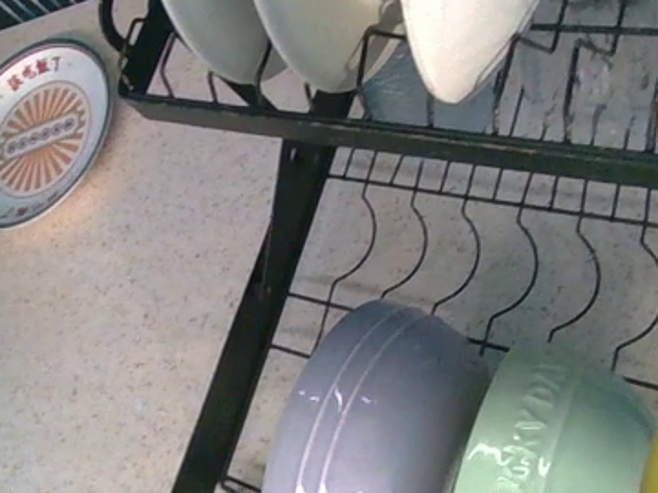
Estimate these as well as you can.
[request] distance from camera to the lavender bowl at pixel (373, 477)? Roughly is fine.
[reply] Estimated at 30 centimetres.
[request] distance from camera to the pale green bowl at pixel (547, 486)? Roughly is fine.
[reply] Estimated at 27 centimetres.
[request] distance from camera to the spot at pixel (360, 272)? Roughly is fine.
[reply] Estimated at 49 centimetres.
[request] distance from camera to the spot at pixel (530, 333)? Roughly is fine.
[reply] Estimated at 44 centimetres.
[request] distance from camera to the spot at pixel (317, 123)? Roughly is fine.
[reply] Estimated at 26 centimetres.
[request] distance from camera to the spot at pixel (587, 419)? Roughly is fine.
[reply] Estimated at 29 centimetres.
